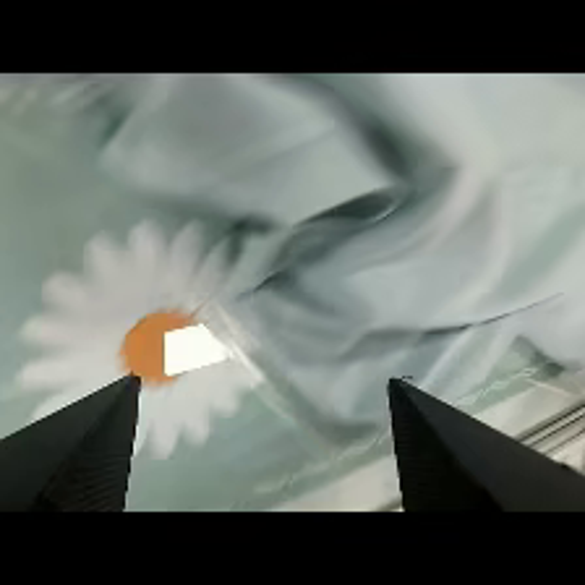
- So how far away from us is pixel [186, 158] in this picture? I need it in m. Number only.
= 0.253
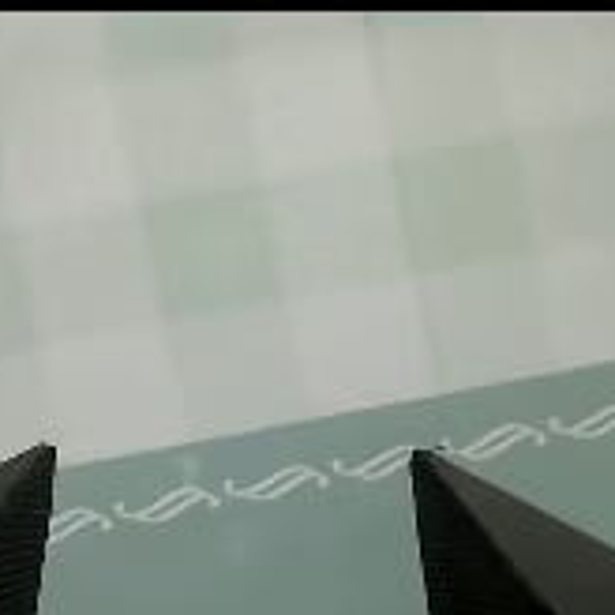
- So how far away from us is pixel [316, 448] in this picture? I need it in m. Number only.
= 0.288
